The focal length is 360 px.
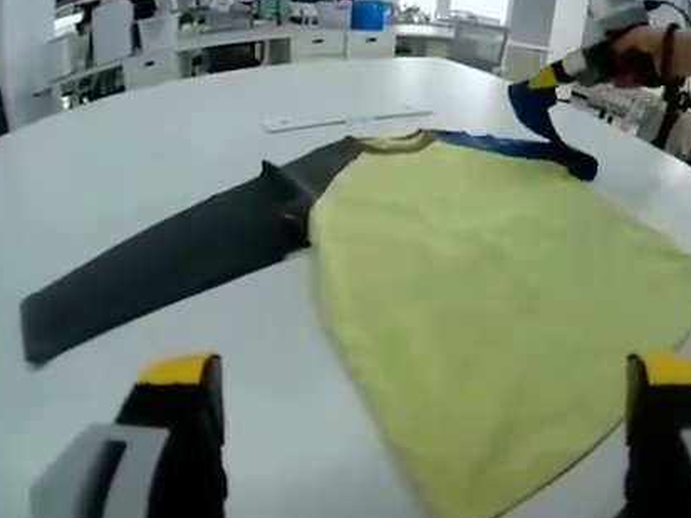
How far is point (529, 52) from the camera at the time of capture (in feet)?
9.791

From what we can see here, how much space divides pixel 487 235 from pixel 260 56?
3.303 meters

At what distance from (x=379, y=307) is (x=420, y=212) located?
12.7cm

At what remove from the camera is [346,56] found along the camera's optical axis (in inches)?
89.21

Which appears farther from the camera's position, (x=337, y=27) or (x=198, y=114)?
(x=337, y=27)

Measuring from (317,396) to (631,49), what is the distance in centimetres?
43.2

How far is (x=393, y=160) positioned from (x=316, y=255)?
201 millimetres

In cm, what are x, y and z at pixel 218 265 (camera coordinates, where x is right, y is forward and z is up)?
(-10.4, 27.8, -0.8)

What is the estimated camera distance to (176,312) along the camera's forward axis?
0.241 metres

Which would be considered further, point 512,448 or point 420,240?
point 420,240

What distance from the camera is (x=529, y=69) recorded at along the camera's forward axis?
3190 millimetres

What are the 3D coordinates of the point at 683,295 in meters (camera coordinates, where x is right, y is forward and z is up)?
(0.304, 0.214, -0.049)

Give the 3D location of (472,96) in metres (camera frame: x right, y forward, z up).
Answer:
(0.276, 0.699, 0.366)

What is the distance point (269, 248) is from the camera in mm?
292

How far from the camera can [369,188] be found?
0.367m

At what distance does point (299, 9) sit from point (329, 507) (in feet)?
20.387

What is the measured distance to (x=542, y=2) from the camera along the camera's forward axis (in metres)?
2.978

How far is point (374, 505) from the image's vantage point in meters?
0.142

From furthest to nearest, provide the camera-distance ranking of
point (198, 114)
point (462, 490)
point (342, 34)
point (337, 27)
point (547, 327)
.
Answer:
point (337, 27) → point (342, 34) → point (198, 114) → point (547, 327) → point (462, 490)

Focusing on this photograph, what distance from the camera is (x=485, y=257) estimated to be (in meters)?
0.279

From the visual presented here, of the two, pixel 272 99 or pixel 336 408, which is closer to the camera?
pixel 336 408

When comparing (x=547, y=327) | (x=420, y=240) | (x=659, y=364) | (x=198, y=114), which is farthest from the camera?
(x=198, y=114)

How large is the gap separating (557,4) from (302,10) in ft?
12.880
